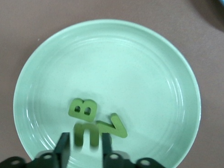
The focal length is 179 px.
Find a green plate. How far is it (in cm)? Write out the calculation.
Pixel: (131, 71)
Edges: (15, 125), (195, 79)
Size in pixels = √((195 − 15)² + (125 − 79)²) = 186 px
True size ≈ 19.4 cm
Depth = focal length × true size ÷ size in pixels = 179 × 19.4 ÷ 186 = 18.7 cm
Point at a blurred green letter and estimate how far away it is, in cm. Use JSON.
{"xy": [86, 127], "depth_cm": 19.5}
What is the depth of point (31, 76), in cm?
19.1
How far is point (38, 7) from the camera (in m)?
0.192
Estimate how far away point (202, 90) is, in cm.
20.4
